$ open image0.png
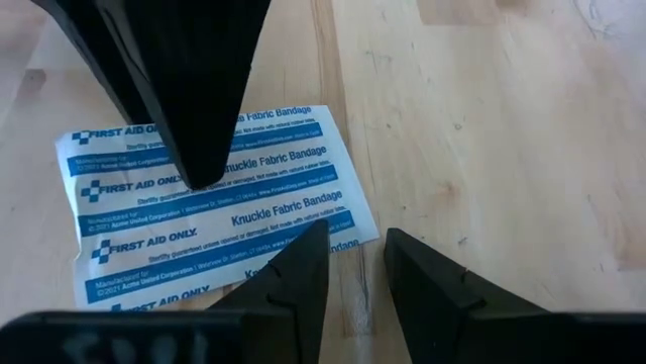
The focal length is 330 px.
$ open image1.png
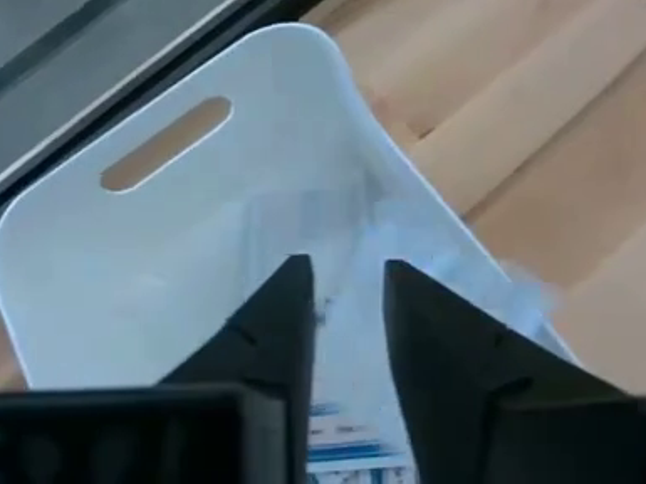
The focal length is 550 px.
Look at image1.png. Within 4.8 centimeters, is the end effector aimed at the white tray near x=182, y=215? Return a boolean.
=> false
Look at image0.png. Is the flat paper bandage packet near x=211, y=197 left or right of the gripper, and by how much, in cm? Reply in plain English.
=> 4.8 centimeters to the left.
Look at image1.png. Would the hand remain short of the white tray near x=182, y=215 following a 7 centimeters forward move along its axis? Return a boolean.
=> true
